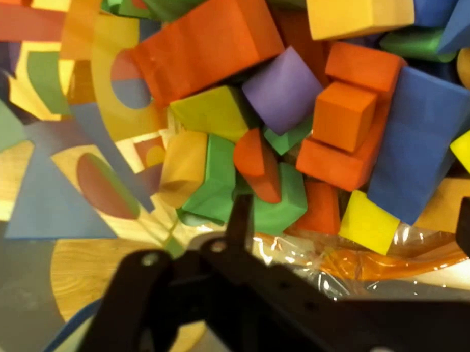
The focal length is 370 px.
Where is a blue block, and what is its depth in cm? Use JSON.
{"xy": [432, 107], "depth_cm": 19.1}
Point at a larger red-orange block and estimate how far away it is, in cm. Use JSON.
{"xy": [223, 38], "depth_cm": 18.9}
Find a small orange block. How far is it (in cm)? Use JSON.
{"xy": [321, 218], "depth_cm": 26.1}
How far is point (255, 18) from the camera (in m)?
0.193
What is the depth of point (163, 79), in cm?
21.1
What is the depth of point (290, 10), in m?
0.219
